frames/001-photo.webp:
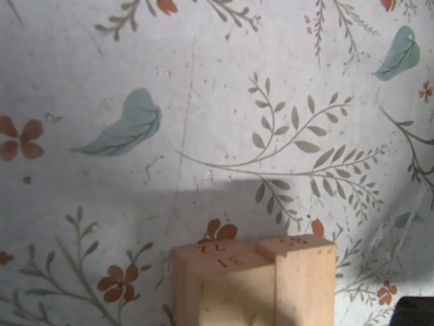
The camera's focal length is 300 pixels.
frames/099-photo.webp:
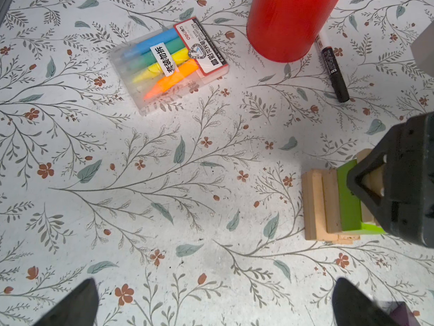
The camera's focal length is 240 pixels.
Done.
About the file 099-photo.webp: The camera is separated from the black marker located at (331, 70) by 34.7 centimetres.
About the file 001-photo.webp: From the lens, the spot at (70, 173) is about 9.4 centimetres away.
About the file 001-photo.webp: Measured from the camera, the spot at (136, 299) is 10.1 centimetres away.
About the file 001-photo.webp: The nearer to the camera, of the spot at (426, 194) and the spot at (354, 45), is the spot at (354, 45).
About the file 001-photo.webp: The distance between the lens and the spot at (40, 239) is 9.1 centimetres.
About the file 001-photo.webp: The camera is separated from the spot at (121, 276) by 10.0 centimetres.
